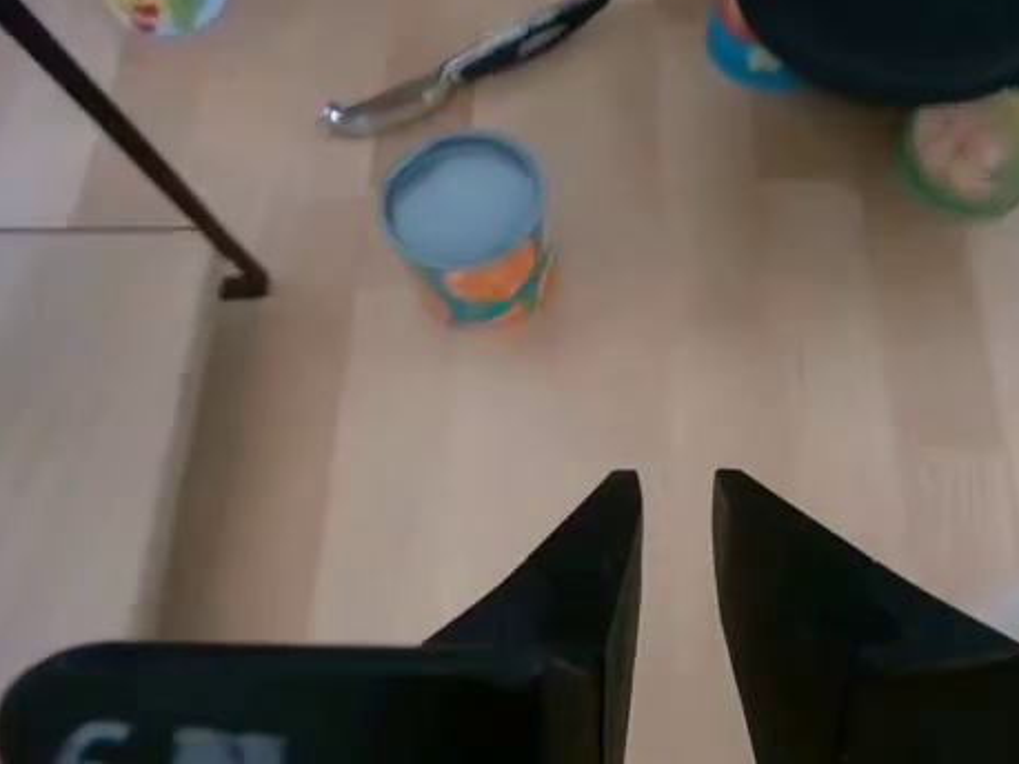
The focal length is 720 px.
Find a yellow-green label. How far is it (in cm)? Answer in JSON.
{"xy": [986, 143], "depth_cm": 29.2}
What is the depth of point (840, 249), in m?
0.332
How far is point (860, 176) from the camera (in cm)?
34.7
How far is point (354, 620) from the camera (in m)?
0.276
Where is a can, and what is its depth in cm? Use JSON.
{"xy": [462, 187], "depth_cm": 28.5}
